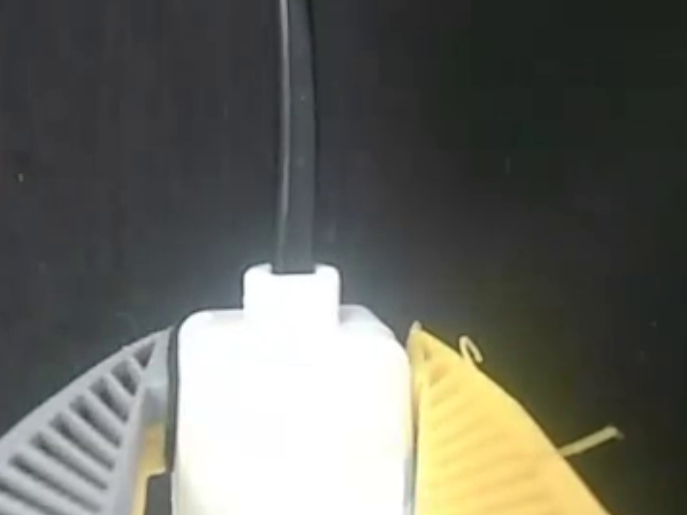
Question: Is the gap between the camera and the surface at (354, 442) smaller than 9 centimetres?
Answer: No

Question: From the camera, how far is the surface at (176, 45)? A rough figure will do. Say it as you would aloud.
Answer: Nineteen centimetres

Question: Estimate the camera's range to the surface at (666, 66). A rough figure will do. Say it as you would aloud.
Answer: Twenty centimetres

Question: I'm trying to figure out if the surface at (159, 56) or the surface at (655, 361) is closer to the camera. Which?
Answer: The surface at (159, 56)

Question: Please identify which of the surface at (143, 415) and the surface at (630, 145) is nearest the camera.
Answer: The surface at (143, 415)

